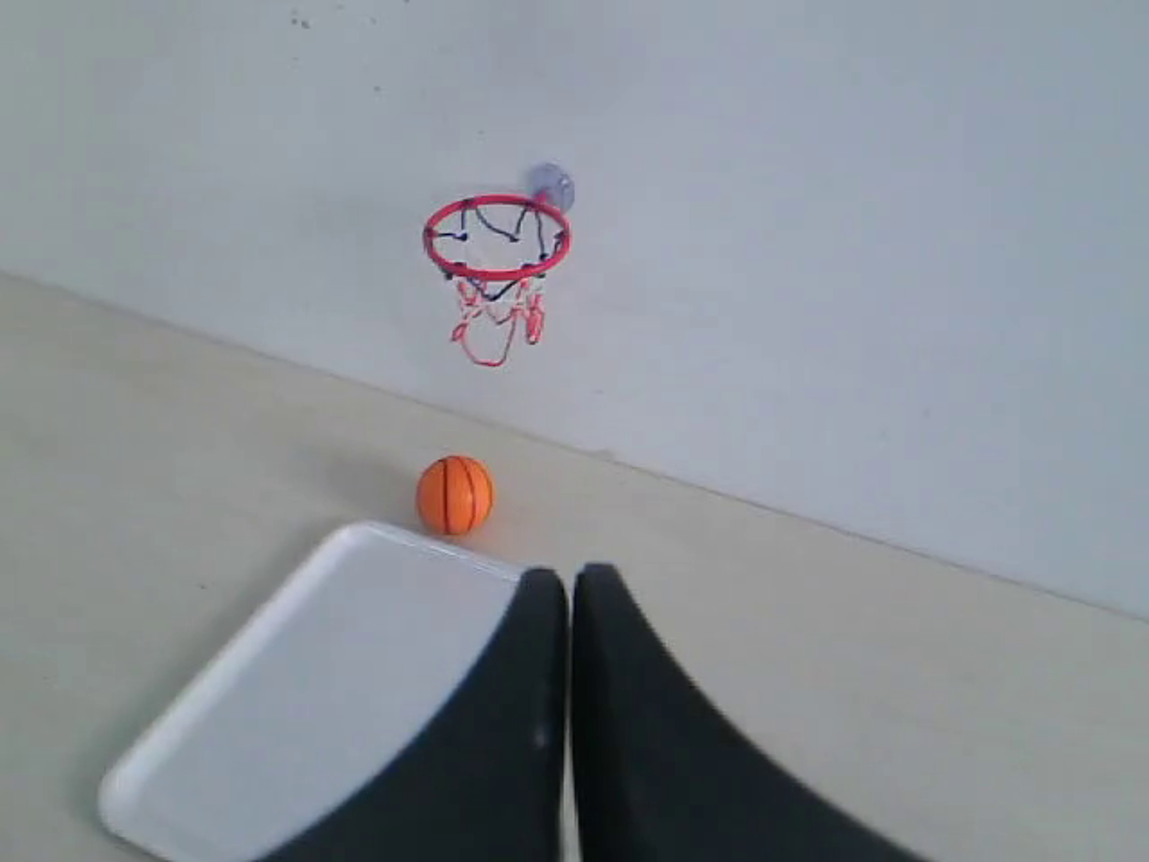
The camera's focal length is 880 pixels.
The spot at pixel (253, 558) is 0 millimetres above the table.
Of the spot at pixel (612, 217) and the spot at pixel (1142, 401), the spot at pixel (1142, 401) is lower.
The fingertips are 381 millimetres off the table.
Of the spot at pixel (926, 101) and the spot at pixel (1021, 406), the spot at pixel (926, 101) is higher.
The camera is 473 millimetres above the table.
